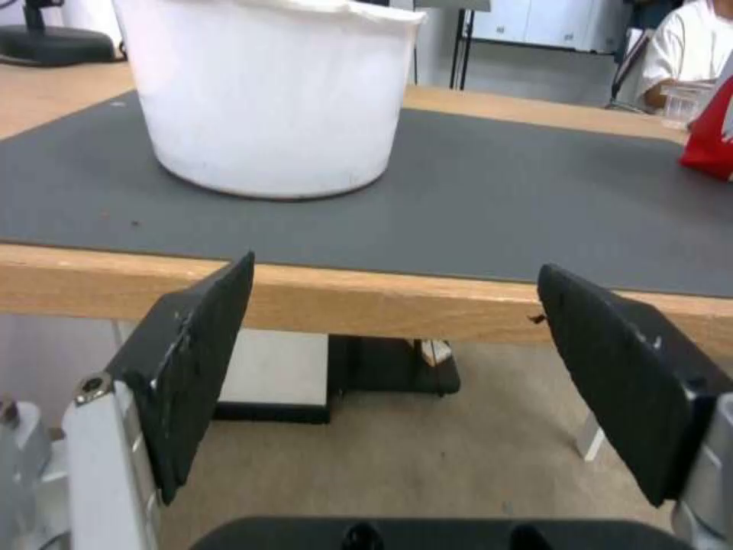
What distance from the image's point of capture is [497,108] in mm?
637

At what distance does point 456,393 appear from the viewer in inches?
50.00

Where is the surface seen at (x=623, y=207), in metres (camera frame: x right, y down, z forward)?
(0.224, -0.044, 0.317)

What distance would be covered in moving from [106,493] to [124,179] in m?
0.24

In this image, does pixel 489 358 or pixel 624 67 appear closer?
pixel 489 358

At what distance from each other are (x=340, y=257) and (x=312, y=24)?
0.10 meters

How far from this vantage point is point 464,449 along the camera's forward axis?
109.9cm

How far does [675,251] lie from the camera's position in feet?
0.84

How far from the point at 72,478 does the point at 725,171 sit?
0.60 m

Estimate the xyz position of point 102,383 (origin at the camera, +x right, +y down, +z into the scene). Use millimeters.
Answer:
(-54, 17, 77)

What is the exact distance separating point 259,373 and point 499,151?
2.863 ft

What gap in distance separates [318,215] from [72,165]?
0.18 m

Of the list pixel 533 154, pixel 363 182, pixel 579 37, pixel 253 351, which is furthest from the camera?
pixel 579 37

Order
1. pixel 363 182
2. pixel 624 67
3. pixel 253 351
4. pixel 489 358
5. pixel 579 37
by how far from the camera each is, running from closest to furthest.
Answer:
1. pixel 363 182
2. pixel 253 351
3. pixel 489 358
4. pixel 624 67
5. pixel 579 37

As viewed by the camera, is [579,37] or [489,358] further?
[579,37]

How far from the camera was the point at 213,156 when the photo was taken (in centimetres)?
23.3

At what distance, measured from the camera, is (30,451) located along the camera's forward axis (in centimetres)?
7.4

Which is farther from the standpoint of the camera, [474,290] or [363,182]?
[363,182]

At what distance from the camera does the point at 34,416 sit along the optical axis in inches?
3.08

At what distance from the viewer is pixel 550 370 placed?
1.42 metres

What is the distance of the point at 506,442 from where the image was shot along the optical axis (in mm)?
1134

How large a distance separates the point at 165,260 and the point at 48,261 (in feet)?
0.18

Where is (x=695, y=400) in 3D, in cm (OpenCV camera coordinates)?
(6.4, 1.8, 7.1)
